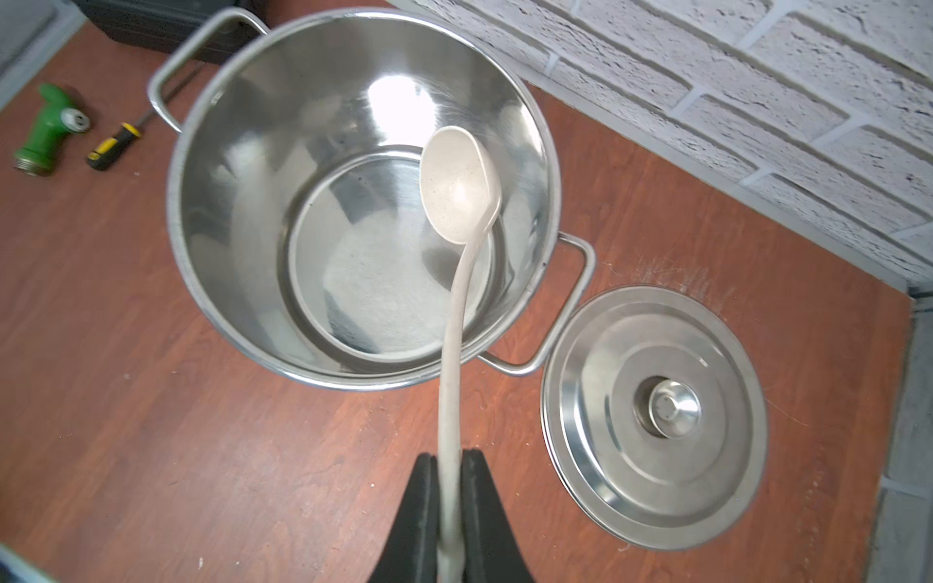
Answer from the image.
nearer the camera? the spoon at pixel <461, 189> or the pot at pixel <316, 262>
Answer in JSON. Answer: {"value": "spoon"}
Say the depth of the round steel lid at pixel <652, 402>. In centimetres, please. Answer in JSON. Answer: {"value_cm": 34.9}
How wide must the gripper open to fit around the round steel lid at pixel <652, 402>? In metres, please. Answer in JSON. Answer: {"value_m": 0.261}
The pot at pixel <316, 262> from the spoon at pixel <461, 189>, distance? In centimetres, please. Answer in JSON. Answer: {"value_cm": 20.0}
